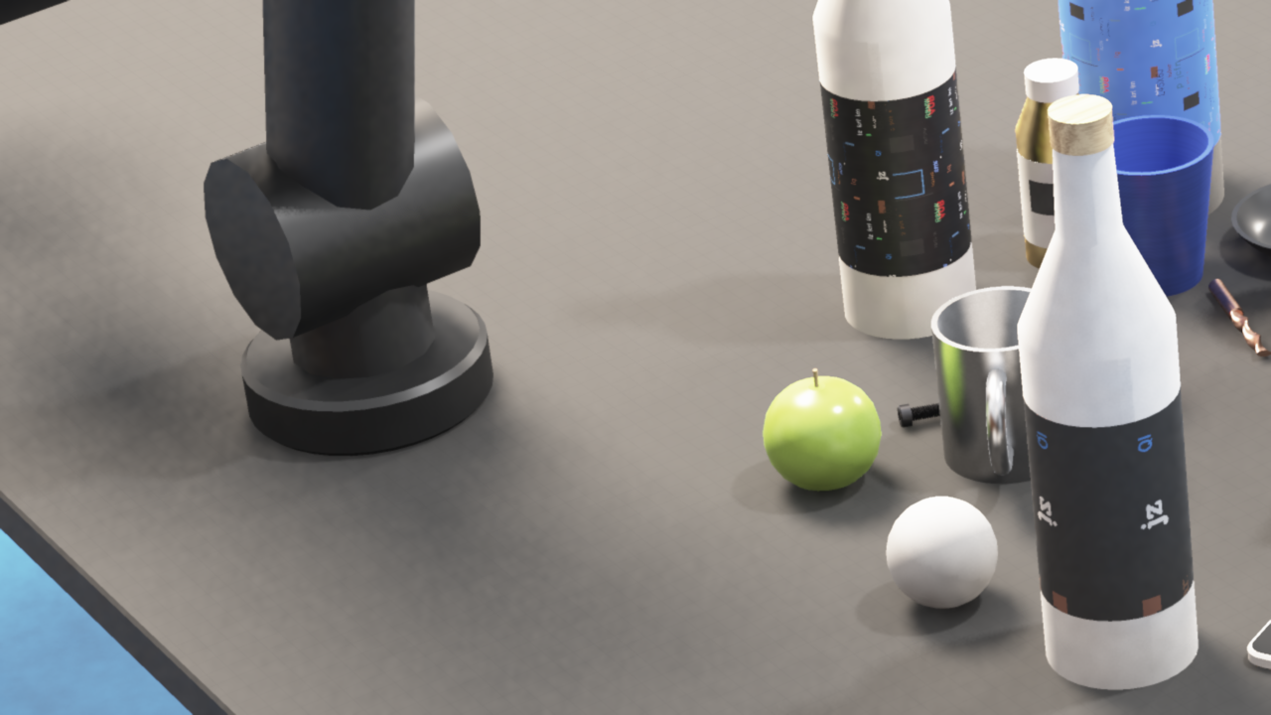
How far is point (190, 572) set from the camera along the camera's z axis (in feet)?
8.35

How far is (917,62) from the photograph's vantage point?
260.0cm

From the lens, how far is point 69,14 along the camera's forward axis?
3.21 metres

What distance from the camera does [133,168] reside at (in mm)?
2990

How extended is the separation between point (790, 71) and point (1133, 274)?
774 mm

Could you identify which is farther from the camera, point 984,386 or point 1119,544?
point 984,386

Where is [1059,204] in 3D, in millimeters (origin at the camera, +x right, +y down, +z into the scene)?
(201, -73, 2246)

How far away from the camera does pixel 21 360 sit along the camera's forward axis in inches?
109.46

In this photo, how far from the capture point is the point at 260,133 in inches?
118.64

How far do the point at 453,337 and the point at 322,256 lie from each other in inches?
4.87

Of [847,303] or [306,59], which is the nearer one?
[306,59]

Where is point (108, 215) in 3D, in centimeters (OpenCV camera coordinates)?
(-32.6, -8.8, 293.5)

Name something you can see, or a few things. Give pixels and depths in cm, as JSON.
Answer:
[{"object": "bolt", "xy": [917, 413], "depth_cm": 258.9}, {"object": "bottle", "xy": [1104, 431], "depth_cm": 227.1}]

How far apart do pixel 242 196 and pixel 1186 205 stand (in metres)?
0.53

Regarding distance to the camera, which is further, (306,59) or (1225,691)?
(306,59)

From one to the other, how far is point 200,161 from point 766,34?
0.37 meters

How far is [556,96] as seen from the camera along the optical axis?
3.01 meters

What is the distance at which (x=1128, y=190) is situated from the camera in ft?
8.69
